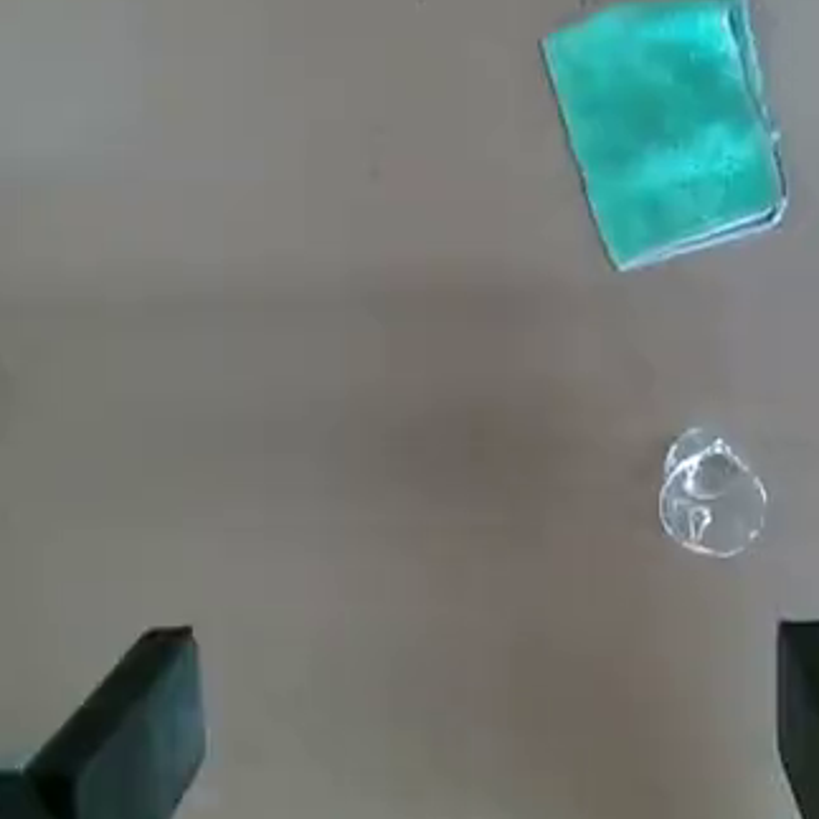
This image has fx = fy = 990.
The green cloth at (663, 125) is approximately 11.8 centimeters in width.
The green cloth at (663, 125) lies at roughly 57.4 centimeters from the camera.
